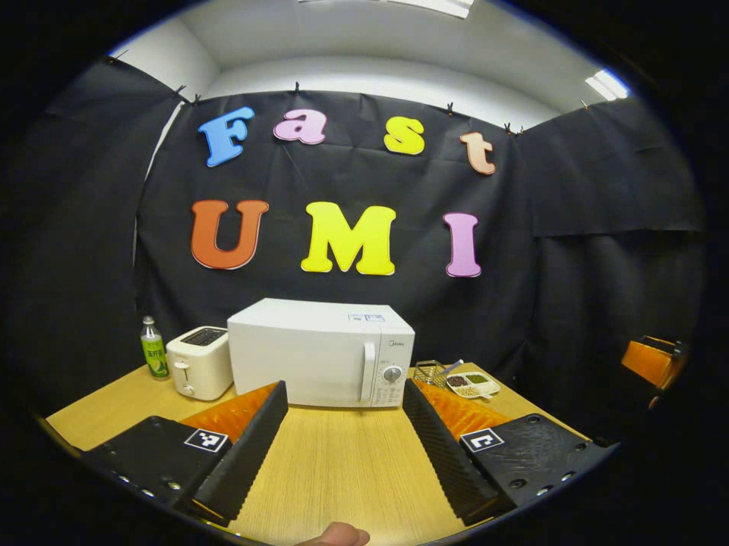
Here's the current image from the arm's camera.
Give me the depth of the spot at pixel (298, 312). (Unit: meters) Approximately 0.573 meters.
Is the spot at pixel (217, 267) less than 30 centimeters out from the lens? No.
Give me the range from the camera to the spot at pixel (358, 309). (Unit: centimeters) Approximately 68.0 centimeters.
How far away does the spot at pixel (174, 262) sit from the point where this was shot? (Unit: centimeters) Approximately 70.3 centimeters.
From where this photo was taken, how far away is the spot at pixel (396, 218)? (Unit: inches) Approximately 35.1 inches.
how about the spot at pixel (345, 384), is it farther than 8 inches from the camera Yes.
